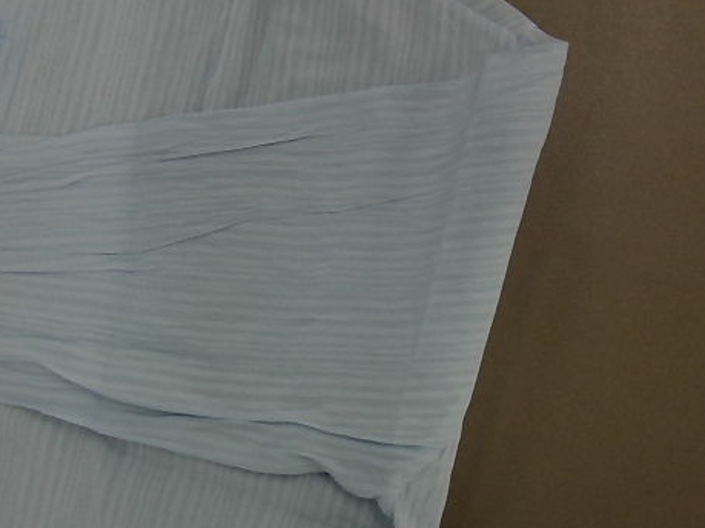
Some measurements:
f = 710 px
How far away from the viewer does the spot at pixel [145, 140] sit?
32.6 cm
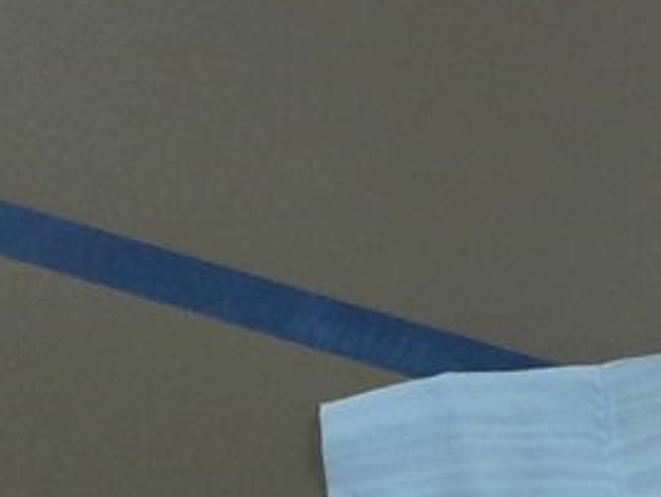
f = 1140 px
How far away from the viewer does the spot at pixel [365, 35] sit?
22.2 cm
